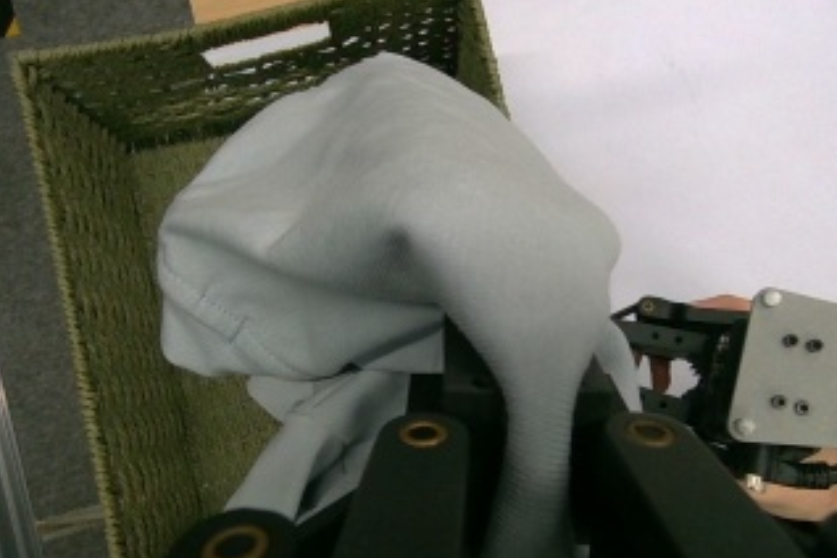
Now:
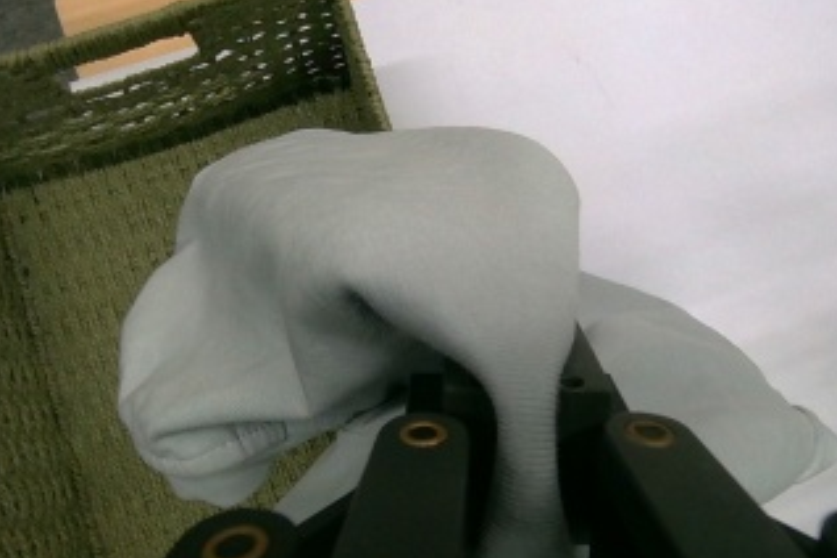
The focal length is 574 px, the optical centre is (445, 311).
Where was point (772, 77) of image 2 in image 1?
out of view
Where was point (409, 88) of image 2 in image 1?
[509, 81]
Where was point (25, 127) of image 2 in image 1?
[167, 96]
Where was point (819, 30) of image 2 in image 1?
out of view
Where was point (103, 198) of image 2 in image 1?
hidden
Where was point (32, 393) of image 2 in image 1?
[154, 336]
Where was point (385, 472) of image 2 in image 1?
on the gripper
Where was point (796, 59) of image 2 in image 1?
out of view
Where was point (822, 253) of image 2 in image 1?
out of view
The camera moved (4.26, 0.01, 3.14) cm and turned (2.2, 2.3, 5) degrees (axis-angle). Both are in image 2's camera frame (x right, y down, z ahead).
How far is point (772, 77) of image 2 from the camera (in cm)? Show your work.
Same point in image 1: out of view, so can't triangulate
Depth: about 43.6 cm
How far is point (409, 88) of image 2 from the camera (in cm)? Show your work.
Same point in image 1: (509, 81)
Lens distortion: small
Without the rotation = (509, 81) rotated by (-2.2, -2.3, -5) degrees = (466, 103)
Parallax in x = 466 - 409 = 57 px
Pixels from centre = 466 - 445 = 21 px
Depth = (focal length * move right - pixels from centre * move ahead) / parallax = (574 * 4.26 - 21 * 3.14) / 57 = (2445.24 - 65.94) / 57 = 2379.3 / 57 = 41.7 cm
